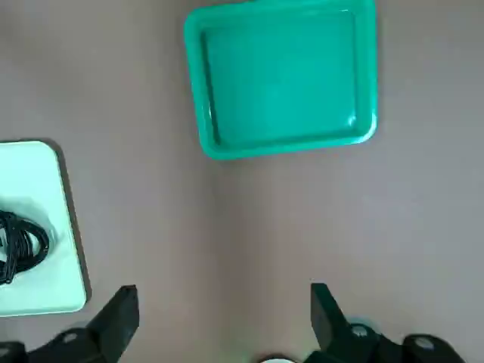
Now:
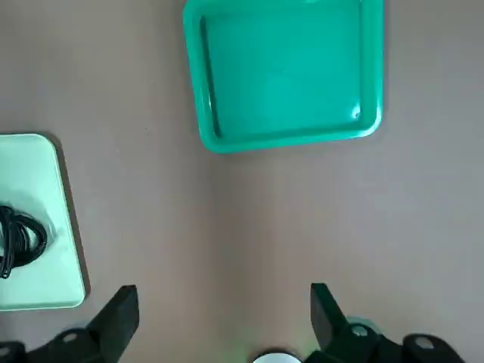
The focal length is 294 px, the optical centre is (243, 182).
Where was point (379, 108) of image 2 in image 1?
[374, 116]
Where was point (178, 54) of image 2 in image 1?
[178, 63]
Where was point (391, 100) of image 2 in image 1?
[386, 107]
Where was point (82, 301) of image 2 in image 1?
[83, 305]
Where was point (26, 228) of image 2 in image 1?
[29, 234]
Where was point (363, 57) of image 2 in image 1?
[358, 67]
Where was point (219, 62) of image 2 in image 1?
[219, 71]
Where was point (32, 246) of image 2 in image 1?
[34, 252]
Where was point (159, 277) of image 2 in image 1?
[159, 281]
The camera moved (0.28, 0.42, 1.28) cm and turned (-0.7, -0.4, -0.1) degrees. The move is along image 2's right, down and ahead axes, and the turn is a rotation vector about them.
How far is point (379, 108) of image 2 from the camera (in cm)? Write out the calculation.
Same point in image 1: (374, 116)
Lens distortion: small
Corrected for the turn = (374, 116) rotated by (0.7, 0.4, 0.1) degrees = (377, 112)
Shift in y = 112 - 108 = 4 px, too small to triangulate
Depth ≈ 53.0 cm
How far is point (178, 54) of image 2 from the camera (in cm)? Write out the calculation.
Same point in image 1: (178, 63)
Lens distortion: small
Corrected for the turn = (178, 63) rotated by (0.7, 0.4, 0.1) degrees = (180, 59)
Shift in y = 59 - 54 = 5 px, too small to triangulate
Depth ≈ 52.2 cm
